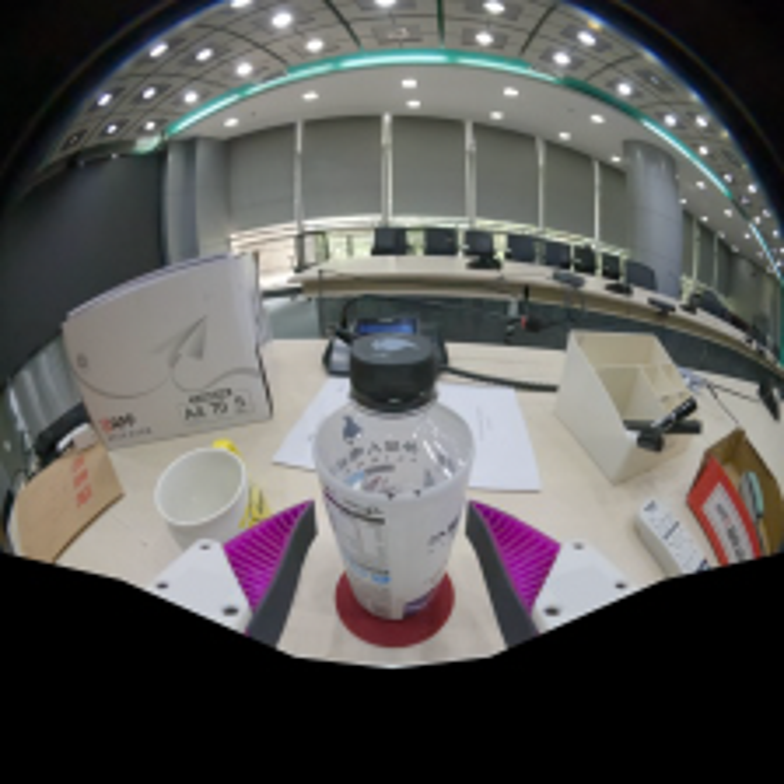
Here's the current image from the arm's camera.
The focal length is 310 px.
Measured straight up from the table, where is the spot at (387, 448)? around 16.3 centimetres
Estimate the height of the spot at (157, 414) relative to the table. around 4.6 centimetres
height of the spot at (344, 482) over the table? around 15.3 centimetres
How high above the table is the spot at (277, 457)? around 0.0 centimetres
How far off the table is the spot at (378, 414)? around 17.2 centimetres
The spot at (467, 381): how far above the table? around 0.0 centimetres
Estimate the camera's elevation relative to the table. around 23.3 centimetres
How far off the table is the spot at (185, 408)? around 4.6 centimetres
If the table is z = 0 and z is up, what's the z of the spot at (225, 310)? around 16.1 centimetres
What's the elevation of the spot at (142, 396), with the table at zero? around 7.8 centimetres
